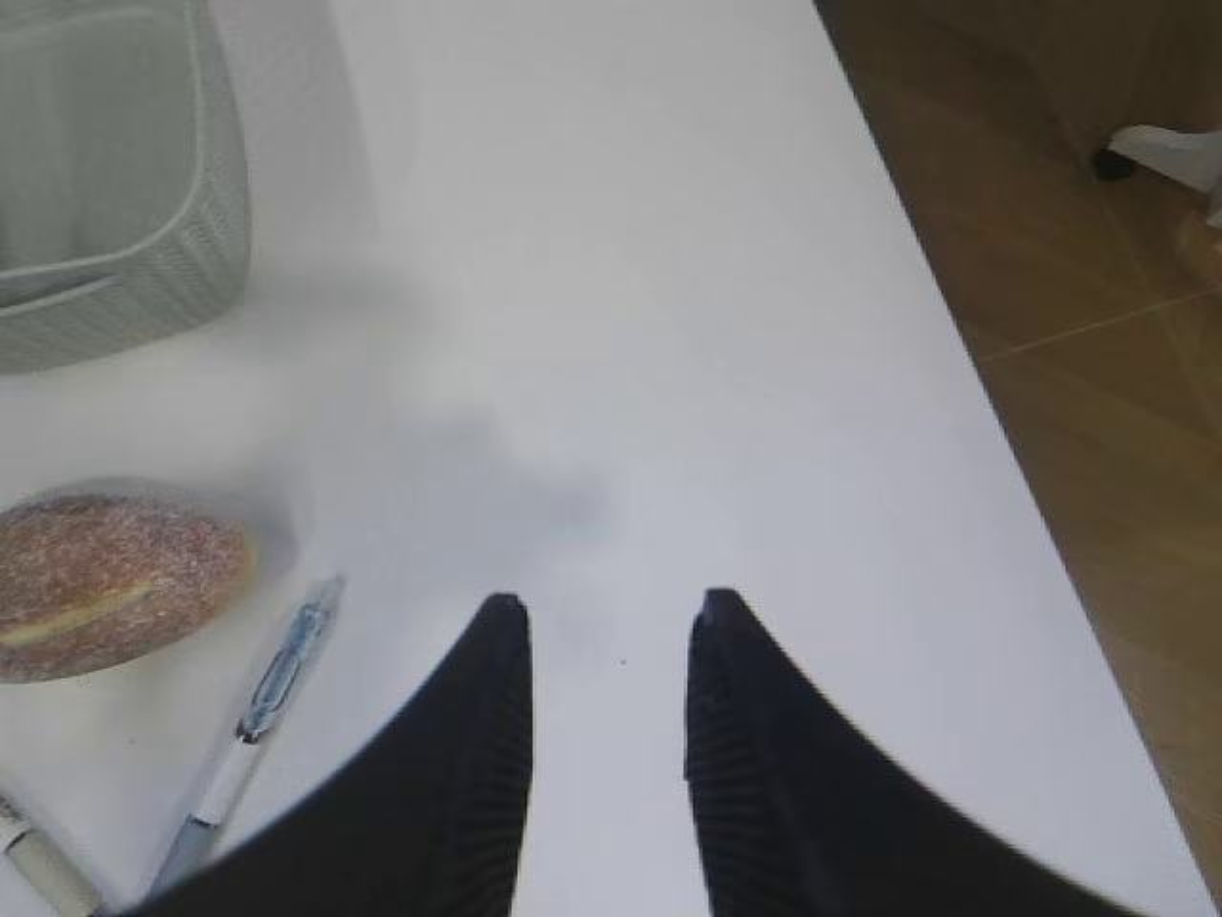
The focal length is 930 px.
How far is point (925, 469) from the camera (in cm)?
41.0
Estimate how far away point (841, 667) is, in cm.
38.2
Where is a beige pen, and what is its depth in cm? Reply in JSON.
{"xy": [41, 860], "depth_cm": 34.0}
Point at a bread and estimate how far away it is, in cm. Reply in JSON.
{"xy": [107, 577], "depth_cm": 32.4}
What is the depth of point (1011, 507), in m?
0.407
